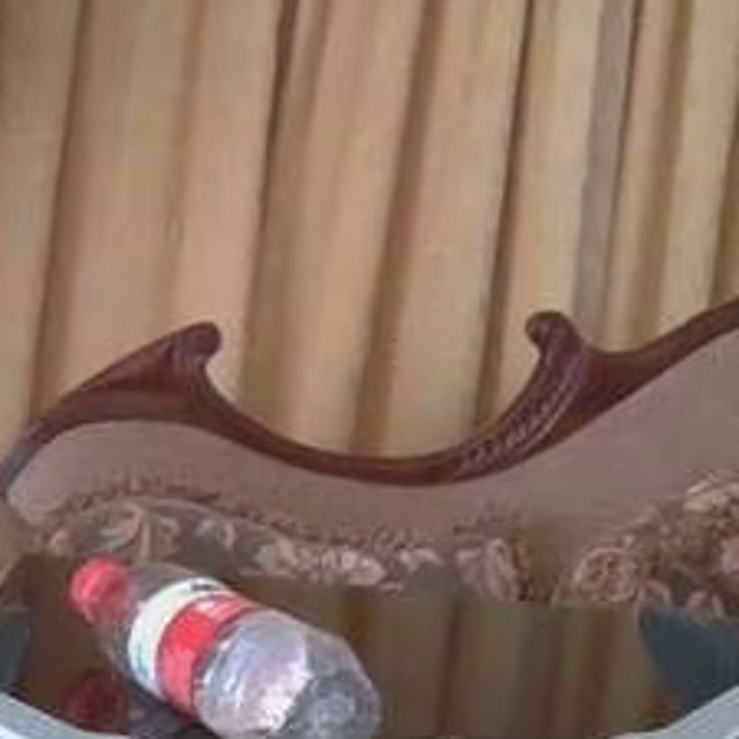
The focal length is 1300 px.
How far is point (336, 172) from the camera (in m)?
2.582
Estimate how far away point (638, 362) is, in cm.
209.2
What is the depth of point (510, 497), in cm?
203.5
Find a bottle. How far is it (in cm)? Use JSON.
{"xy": [241, 665], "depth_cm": 57.4}
